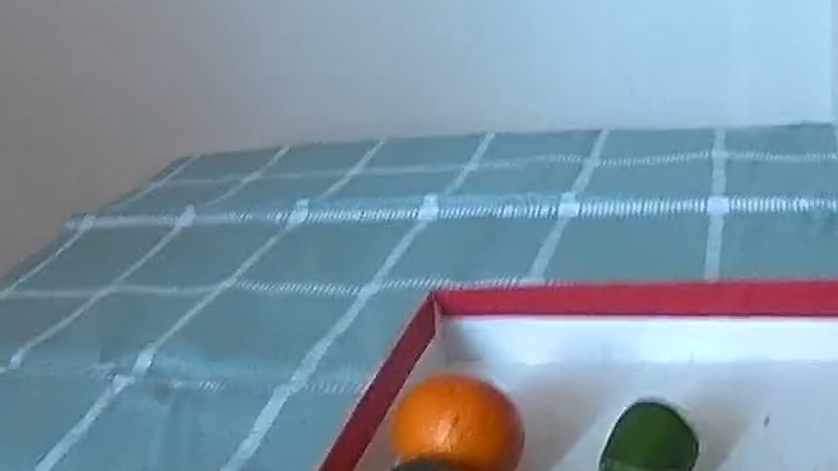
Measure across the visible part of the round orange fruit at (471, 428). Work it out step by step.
True span ≈ 4.5 cm
Endpoints: (396, 406), (522, 444)
Span in the image = √((522 − 396)² + (444 − 406)²) = 132 px
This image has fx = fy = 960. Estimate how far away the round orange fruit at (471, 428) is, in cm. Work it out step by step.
Distance from the camera = focal length × true span / span in the image = 960 × 4.5 / 132 = 32.7 cm
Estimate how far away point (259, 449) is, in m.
0.370
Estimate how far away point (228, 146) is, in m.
0.922
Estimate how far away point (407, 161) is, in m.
0.707
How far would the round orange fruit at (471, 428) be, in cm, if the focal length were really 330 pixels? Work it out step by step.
Distance from the camera = focal length × true span / span in the image = 330 × 4.5 / 132 = 11.2 cm
